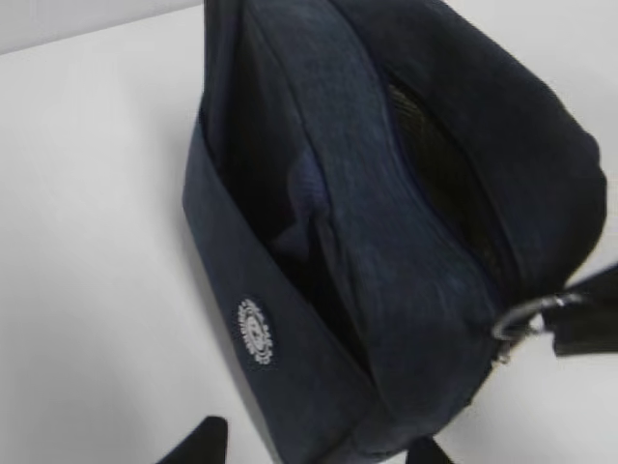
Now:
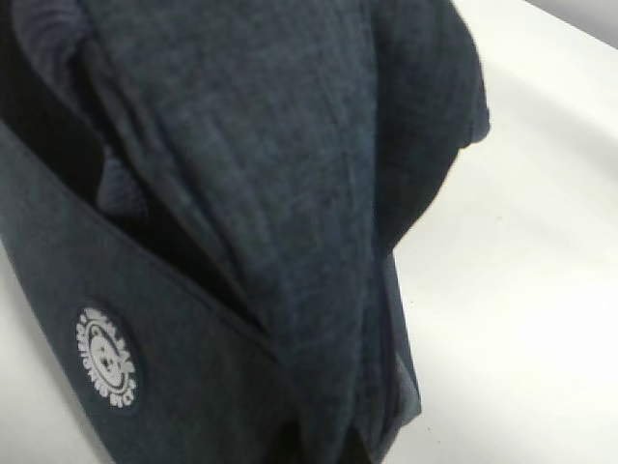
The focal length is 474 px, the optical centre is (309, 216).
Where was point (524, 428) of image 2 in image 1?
[553, 415]
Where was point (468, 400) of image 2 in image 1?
[509, 385]
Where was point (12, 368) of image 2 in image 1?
[178, 301]
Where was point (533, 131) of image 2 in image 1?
out of view
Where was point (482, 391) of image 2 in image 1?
[522, 380]
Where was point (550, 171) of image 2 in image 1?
out of view
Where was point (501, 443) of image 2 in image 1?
[530, 422]
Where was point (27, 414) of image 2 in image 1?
[187, 334]
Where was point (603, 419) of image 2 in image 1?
out of view
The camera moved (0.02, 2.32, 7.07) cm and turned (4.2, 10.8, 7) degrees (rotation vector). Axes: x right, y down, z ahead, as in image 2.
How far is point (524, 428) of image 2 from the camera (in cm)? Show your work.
In image 1: (553, 415)
Lens distortion: small
Without the rotation = (553, 415) rotated by (-4.2, -10.8, -7) degrees = (477, 415)
Parallax in x = 477 - 524 = -47 px
Pixels from centre = 477 - 309 = 168 px
Depth = (focal length · move right - pixels from centre · move ahead) / parallax = (474 · 0.02 - 168 · 7.07) / (-47) = (9.48 - 1187.76) / (-47) = -1178.28 / (-47) = 25.1 cm
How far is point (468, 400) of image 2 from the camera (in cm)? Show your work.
In image 1: (509, 385)
Lens distortion: small
Without the rotation = (509, 385) rotated by (-4.2, -10.8, -7) degrees = (434, 393)
Parallax in x = 434 - 468 = -34 px
Pixels from centre = 434 - 309 = 125 px
Depth = (focal length · move right - pixels from centre · move ahead) / parallax = (474 · 0.02 - 125 · 7.07) / (-34) = (9.48 - 883.75) / (-34) = -874.27 / (-34) = 25.7 cm
